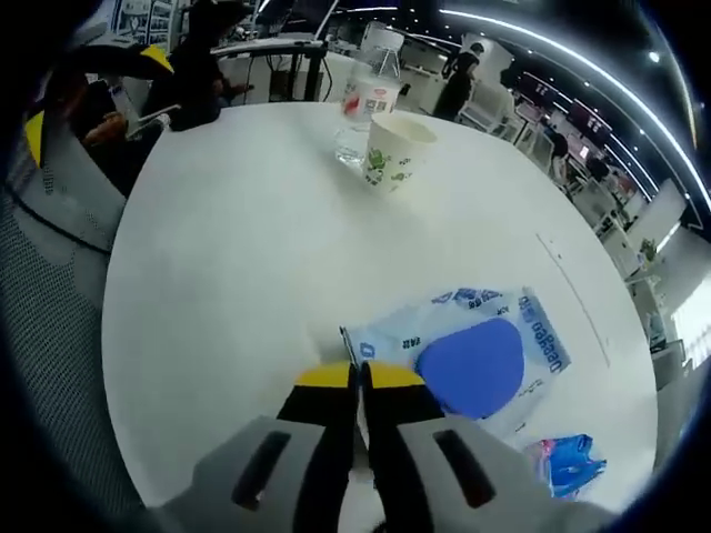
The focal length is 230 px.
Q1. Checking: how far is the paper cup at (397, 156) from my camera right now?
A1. About 204 mm.

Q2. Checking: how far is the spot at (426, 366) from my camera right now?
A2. About 140 mm.

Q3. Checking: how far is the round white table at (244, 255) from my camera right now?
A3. About 168 mm.

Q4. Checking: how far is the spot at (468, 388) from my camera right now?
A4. About 133 mm.

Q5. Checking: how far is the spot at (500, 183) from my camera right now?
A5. About 399 mm.

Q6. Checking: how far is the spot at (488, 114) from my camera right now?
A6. About 2041 mm.

